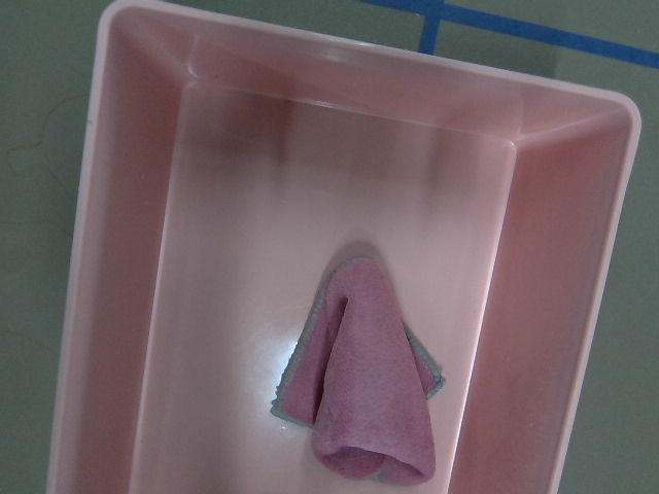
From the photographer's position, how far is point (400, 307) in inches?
12.83

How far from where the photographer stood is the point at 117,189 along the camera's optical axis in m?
0.23

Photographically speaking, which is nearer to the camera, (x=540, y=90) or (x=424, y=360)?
(x=540, y=90)

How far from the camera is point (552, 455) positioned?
24.1cm

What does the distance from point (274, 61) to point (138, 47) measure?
0.07m

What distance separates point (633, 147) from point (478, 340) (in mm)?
162

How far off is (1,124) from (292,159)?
18.5 centimetres

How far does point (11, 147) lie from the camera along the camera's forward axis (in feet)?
0.99

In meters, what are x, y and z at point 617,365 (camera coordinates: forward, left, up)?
(0.343, -0.207, -0.087)

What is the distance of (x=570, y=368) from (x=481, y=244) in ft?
0.36

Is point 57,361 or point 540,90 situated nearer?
point 540,90

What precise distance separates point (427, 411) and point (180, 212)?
20.5 centimetres

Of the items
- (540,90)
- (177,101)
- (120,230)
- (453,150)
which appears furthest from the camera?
(453,150)

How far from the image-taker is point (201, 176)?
30.7 cm

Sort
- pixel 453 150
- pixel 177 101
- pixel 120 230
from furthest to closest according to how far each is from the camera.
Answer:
pixel 453 150 → pixel 177 101 → pixel 120 230

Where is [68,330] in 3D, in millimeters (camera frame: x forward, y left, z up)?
(214, 118, -38)

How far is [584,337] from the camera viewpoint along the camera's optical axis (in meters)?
0.23

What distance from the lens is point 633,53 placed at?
1.042 feet

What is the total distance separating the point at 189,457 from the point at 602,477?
0.990ft

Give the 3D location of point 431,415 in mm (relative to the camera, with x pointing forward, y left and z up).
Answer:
(336, -71, -120)

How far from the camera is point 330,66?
236mm

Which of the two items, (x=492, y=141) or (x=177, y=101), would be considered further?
(x=492, y=141)

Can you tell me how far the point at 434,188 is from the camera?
12.50 inches
